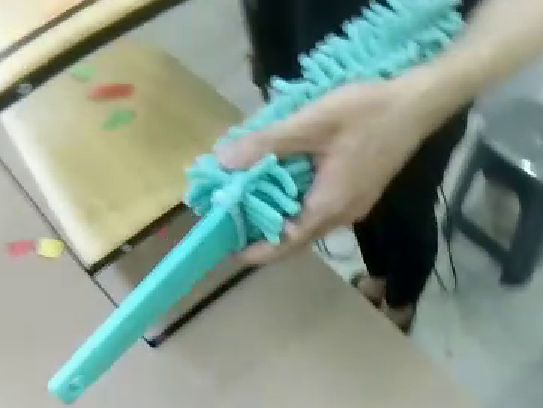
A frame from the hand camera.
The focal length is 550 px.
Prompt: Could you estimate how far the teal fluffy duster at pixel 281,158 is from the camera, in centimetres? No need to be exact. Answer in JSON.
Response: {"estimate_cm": 33}

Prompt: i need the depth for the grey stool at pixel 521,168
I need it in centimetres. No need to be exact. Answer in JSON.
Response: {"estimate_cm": 118}

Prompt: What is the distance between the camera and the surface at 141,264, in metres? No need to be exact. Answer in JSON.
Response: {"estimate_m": 0.66}

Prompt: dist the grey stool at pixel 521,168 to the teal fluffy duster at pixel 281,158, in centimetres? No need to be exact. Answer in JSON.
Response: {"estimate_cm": 102}

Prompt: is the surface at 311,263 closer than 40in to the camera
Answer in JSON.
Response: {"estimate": true}

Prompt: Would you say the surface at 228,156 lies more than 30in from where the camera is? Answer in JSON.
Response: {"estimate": false}

